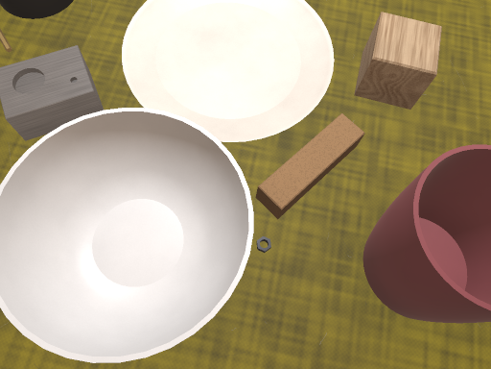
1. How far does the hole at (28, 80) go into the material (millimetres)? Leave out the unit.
5
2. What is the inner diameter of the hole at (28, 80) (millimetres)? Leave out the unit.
23
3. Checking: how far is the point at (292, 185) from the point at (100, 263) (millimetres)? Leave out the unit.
144
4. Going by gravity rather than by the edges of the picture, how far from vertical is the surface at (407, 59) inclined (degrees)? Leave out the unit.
90
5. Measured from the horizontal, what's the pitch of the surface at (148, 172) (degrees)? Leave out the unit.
39
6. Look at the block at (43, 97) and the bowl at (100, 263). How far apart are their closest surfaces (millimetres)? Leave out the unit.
38
